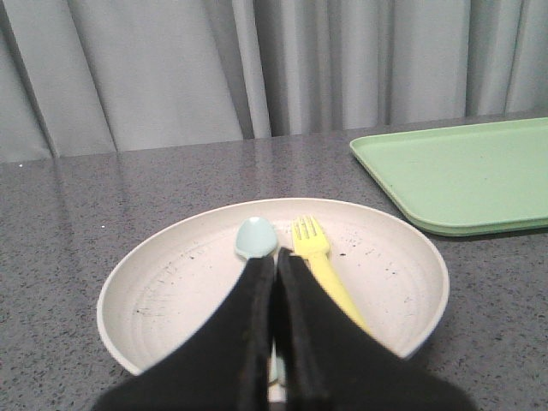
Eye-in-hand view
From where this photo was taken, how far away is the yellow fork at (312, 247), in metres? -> 0.300 m
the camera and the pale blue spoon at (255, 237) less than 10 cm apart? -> no
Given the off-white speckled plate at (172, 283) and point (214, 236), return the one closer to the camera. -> the off-white speckled plate at (172, 283)
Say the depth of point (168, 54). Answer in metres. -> 0.593 m
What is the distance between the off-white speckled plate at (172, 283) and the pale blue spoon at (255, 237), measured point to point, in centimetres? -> 6.9 cm
